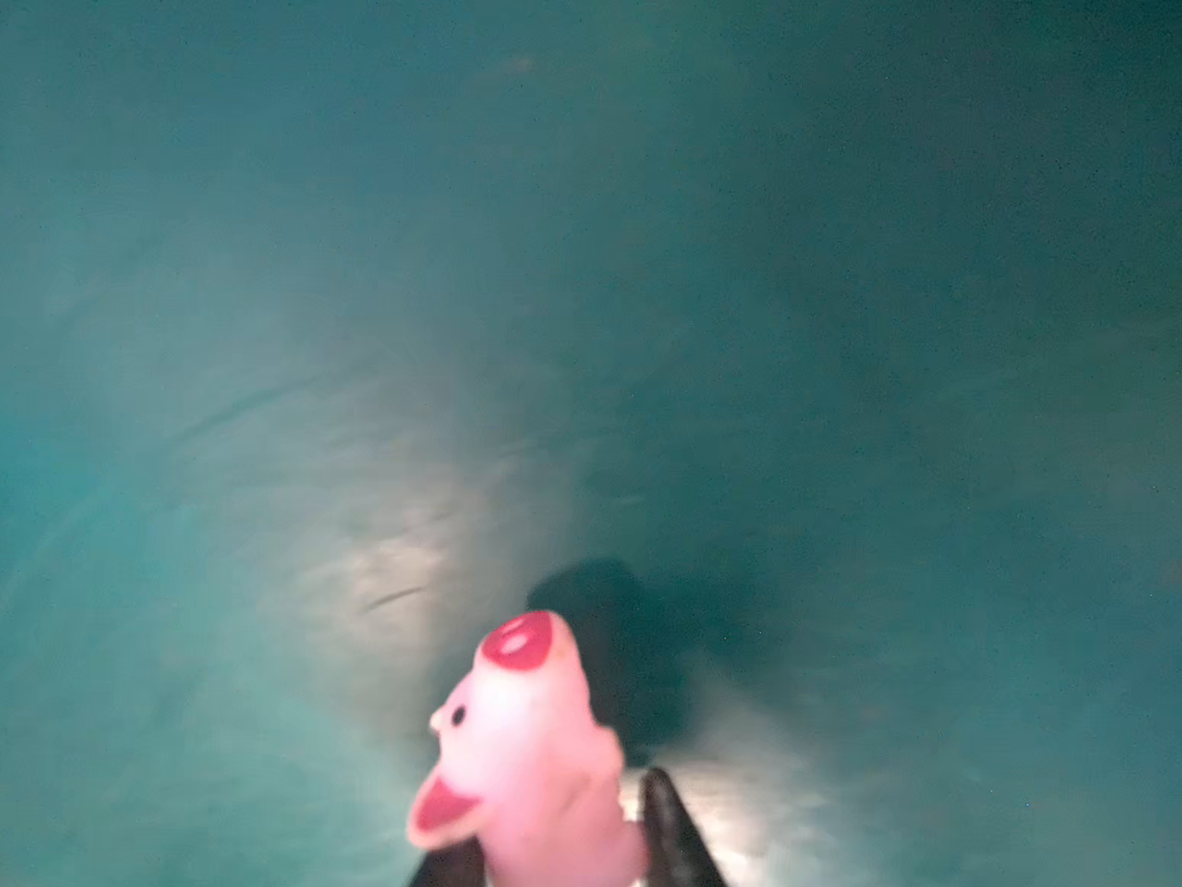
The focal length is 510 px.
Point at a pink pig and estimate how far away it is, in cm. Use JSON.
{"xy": [519, 787], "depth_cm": 7.3}
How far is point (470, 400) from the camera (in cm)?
9.6
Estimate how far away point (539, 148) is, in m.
0.088
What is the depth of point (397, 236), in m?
0.092
